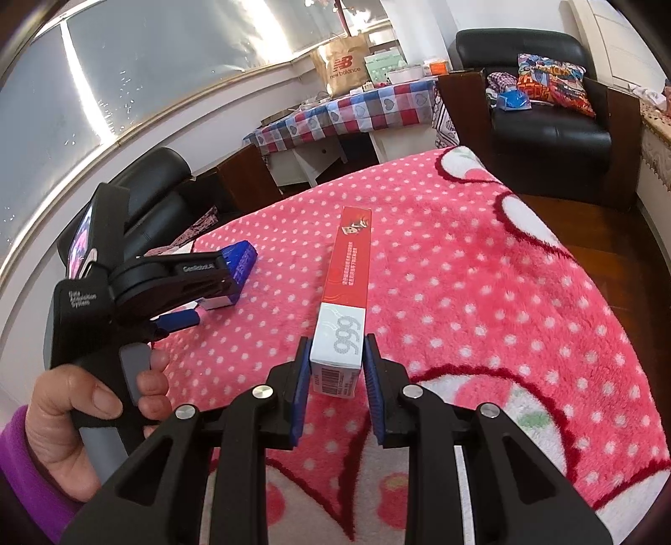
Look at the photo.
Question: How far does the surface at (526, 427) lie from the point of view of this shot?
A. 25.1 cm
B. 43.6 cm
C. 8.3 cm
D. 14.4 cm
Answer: C

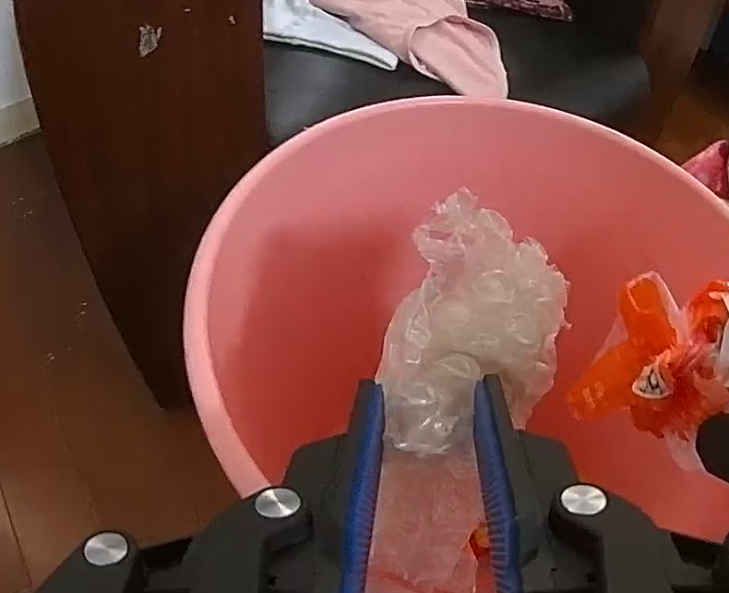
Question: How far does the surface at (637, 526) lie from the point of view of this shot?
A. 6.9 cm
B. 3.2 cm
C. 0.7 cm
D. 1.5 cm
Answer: A

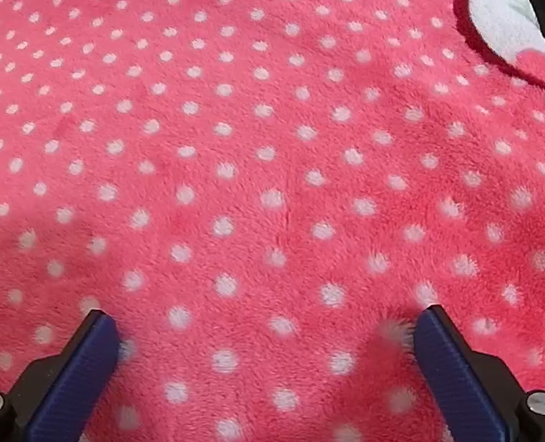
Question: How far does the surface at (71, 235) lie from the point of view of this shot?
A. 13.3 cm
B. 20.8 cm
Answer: A

